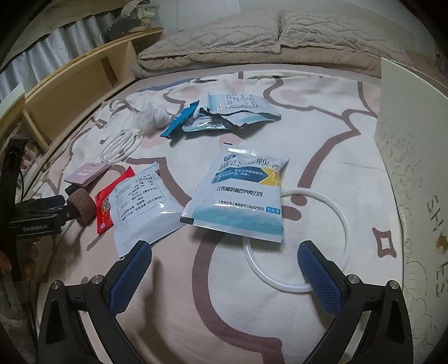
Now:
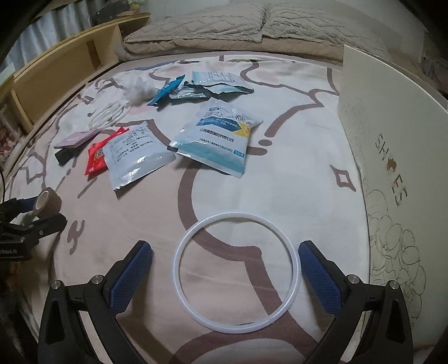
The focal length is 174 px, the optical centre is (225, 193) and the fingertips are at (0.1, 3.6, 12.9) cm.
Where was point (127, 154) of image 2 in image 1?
[132, 214]
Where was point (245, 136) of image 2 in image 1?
[276, 184]
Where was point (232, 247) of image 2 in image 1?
[251, 336]
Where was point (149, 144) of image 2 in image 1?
[157, 200]
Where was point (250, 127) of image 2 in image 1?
[278, 170]
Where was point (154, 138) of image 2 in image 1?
[164, 191]
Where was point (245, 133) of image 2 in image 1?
[274, 180]
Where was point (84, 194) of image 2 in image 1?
[92, 248]
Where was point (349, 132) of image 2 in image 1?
[392, 171]
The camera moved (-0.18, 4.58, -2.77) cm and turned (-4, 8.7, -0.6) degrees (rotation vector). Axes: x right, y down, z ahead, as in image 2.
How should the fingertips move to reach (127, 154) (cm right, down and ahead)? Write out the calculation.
In image 1: (132, 214)
Lens distortion: too large to triangulate
Depth ≈ 15.0 cm
Right of the camera ≈ -9.8 cm
Down from the camera ≈ -3.9 cm
Offset = (right, down, depth) − fingertips = (-9.8, -3.9, 15.0) − (0.1, 3.6, 12.9) = (-9.9, -7.5, 2.1) cm
Is that point where the fingertips would close? no
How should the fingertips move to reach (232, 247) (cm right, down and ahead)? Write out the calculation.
In image 1: (251, 336)
Lens distortion: too large to triangulate
Depth ≈ 10.9 cm
Right of the camera = (x − centre x) × depth / focal length = (232 − 225) × 10.9 / 174 = 0.4 cm
Down from the camera = (y − centre y) × depth / focal length = (247 − 193) × 10.9 / 174 = 3.4 cm
Offset = (right, down, depth) − fingertips = (0.4, 3.4, 10.9) − (0.1, 3.6, 12.9) = (0.3, -0.2, -2.0) cm
Is that point where the fingertips would close? yes
